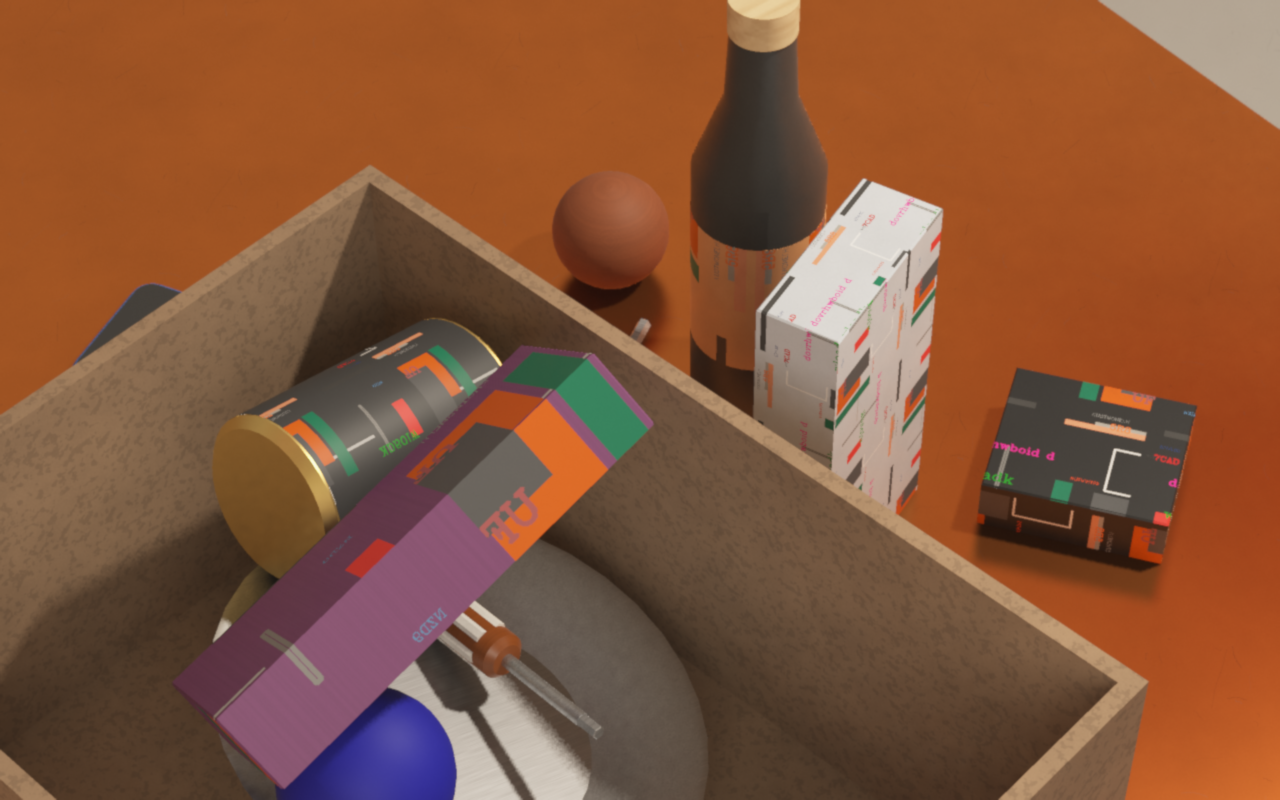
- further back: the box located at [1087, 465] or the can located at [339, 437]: The box.
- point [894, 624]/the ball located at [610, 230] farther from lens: The ball located at [610, 230].
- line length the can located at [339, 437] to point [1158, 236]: 0.49m.
